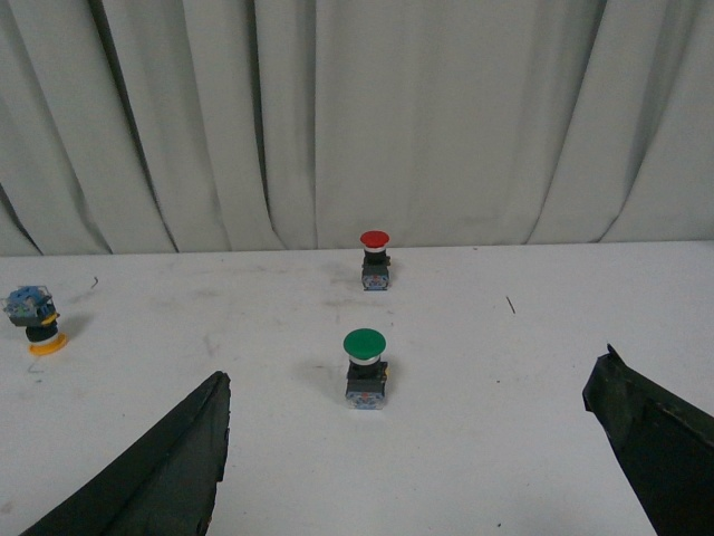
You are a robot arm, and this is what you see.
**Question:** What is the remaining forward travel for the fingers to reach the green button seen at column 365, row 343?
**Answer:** 23.5 centimeters.

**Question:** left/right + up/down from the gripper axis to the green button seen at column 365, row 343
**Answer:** Left: 0.2 centimeters and down: 18.1 centimeters.

